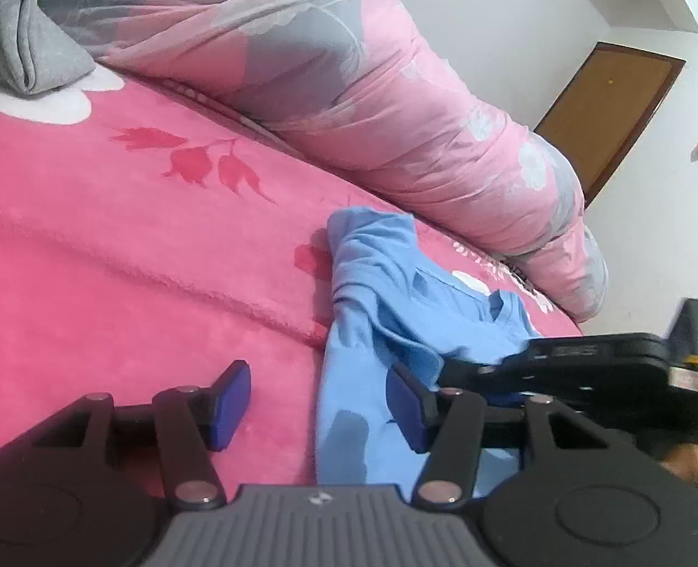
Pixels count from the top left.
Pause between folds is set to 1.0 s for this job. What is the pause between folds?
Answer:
1.0 s
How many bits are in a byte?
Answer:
Eight
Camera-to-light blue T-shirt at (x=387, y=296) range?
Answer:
around 23.3 cm
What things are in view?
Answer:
Bed, pink bedding, blue garment, grey cloth, brown door, grippers
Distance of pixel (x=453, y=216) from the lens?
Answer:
around 61.0 cm
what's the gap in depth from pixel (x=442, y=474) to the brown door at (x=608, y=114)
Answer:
around 187.4 cm
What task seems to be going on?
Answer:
Folding a garment
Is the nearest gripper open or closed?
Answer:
Open
